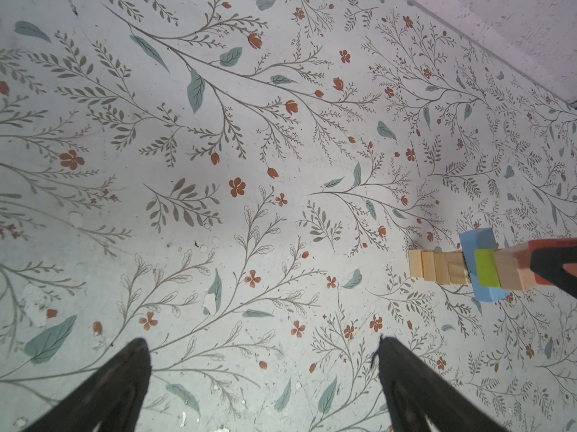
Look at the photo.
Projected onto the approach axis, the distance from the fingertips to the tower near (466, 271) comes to 12.2cm.
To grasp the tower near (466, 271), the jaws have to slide right.
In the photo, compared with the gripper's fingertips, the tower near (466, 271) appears higher.
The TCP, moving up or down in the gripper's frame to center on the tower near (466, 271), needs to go 6.4cm down.
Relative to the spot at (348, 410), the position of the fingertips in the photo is higher.
